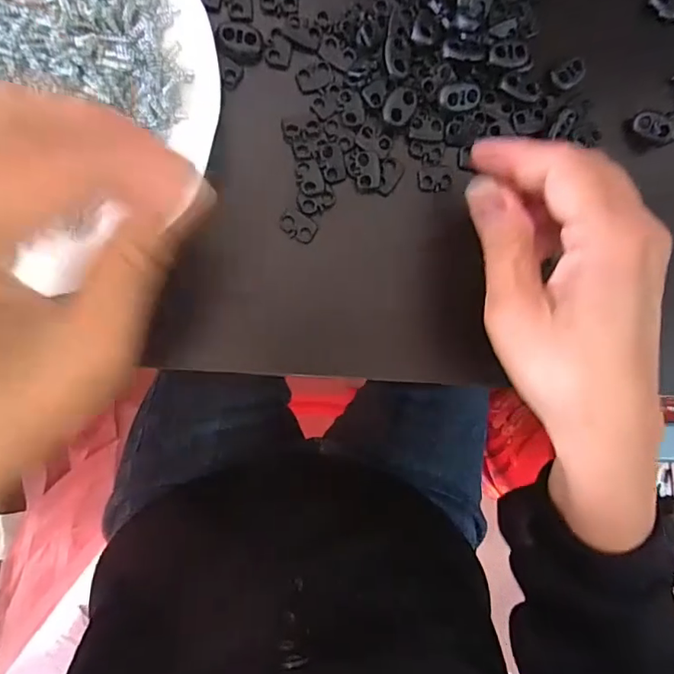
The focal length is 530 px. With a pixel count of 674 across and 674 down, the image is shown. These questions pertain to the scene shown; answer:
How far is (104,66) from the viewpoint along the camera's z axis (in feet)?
0.75

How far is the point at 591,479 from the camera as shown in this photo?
0.23 m

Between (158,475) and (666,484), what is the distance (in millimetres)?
681

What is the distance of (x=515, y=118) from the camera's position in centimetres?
27.2

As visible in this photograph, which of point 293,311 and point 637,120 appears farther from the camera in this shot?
point 293,311

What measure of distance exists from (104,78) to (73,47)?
0.02 m

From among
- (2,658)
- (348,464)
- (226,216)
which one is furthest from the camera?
(2,658)

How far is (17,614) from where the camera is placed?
0.58 m

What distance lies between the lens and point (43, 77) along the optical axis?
227 millimetres

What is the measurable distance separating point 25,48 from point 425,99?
17.7 cm

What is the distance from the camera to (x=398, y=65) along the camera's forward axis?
0.26m

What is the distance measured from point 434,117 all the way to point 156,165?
0.16 m

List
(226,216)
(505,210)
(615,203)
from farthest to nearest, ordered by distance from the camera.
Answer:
(226,216) → (505,210) → (615,203)

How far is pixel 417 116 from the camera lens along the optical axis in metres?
0.27

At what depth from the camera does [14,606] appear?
0.56m

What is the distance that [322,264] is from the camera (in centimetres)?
37.0

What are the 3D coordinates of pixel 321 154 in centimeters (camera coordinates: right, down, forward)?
(-0.7, -8.8, 25.9)

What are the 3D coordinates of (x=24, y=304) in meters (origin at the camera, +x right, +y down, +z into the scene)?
(-0.079, -0.008, 0.136)

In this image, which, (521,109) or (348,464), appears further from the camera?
(348,464)

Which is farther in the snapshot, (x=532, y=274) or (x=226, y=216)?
(x=226, y=216)

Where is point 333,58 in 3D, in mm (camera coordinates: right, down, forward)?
(-1, -135, 262)

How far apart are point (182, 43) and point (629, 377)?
0.23 metres

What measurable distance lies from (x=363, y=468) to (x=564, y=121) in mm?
311
